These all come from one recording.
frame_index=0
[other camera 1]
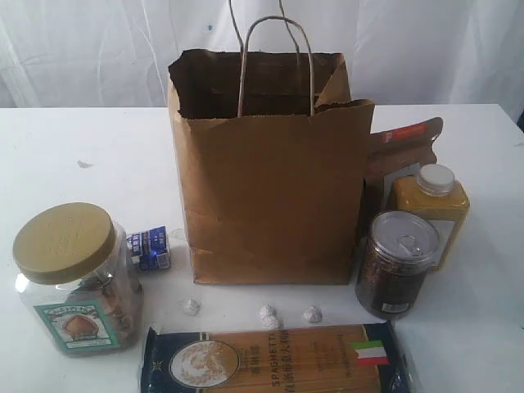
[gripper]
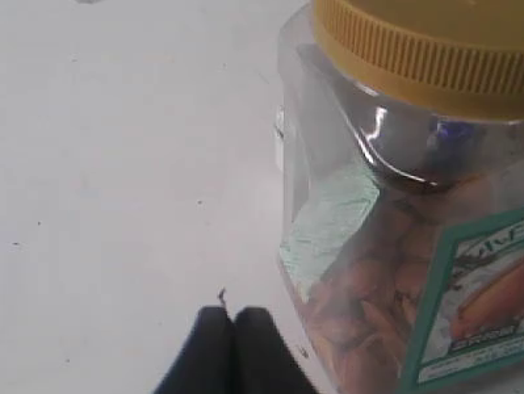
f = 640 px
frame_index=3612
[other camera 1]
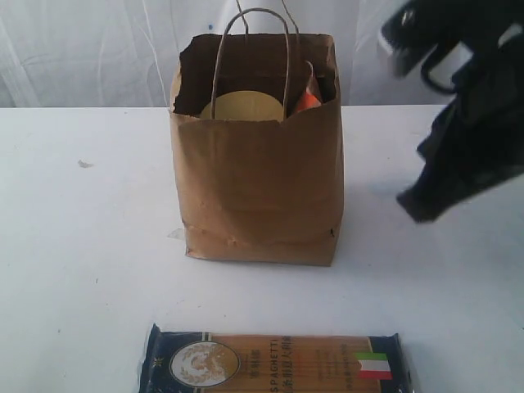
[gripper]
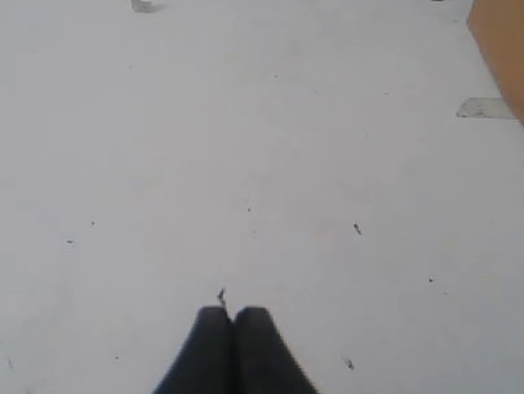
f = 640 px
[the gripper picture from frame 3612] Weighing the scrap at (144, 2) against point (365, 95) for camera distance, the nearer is point (365, 95).
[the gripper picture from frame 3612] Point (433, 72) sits 425 mm from the camera.
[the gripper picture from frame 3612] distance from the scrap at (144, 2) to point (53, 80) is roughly 118 mm
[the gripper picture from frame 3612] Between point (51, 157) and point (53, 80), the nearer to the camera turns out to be point (51, 157).
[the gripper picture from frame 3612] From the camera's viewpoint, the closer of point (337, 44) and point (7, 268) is point (7, 268).
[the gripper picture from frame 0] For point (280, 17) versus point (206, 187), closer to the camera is point (206, 187).
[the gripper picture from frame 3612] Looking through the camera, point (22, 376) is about 261 mm away.
